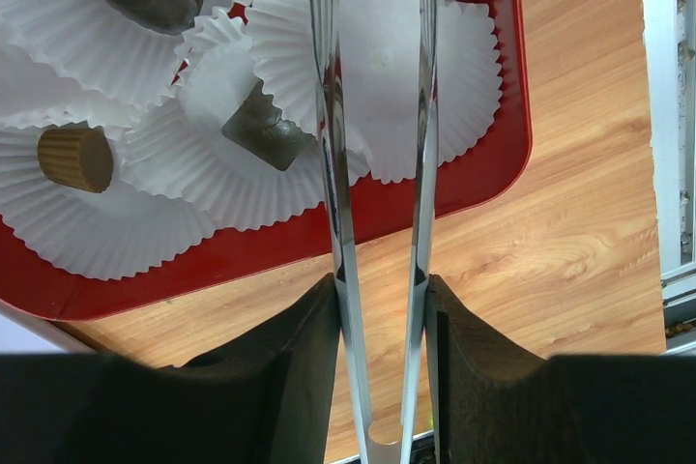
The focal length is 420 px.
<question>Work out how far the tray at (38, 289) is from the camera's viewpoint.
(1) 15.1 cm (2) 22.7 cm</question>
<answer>(1) 15.1 cm</answer>
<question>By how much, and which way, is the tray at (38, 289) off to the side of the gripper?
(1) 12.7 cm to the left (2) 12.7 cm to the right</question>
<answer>(1) 12.7 cm to the left</answer>
